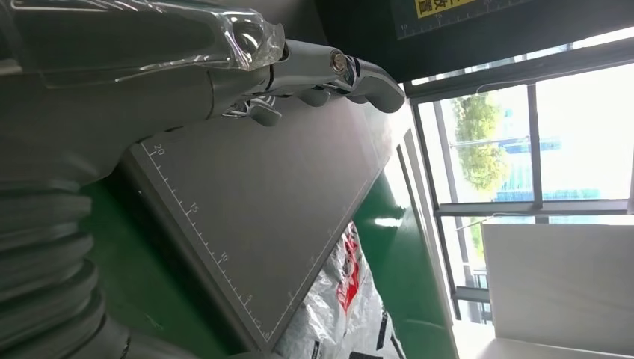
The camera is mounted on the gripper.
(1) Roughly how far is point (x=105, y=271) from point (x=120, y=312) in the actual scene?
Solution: 1.1 inches
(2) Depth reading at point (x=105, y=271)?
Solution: 7.8 inches
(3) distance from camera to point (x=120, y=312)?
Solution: 8.0 inches
